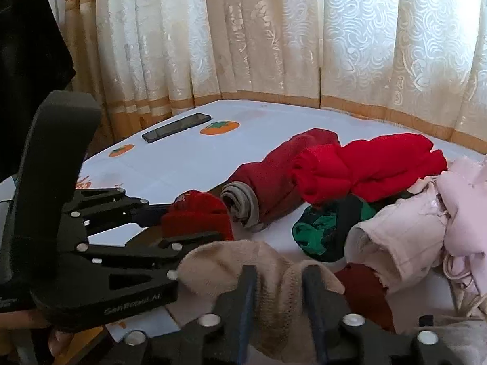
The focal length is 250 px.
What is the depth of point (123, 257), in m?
0.114
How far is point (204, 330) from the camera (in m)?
0.068
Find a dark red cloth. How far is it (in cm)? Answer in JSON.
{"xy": [377, 168], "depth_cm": 19.2}
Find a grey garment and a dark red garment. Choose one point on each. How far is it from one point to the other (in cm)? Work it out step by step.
Grey garment: at (238, 195), depth: about 21.7 cm
Dark red garment: at (267, 177), depth: about 22.6 cm
Offset across the image: about 3.0 cm
Depth offset = 22.6 - 21.7 = 0.9 cm
Distance = sqrt(offset across the image^2 + depth offset^2) = sqrt(3.0^2 + 0.9^2) = 3.1 cm
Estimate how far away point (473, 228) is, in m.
0.123
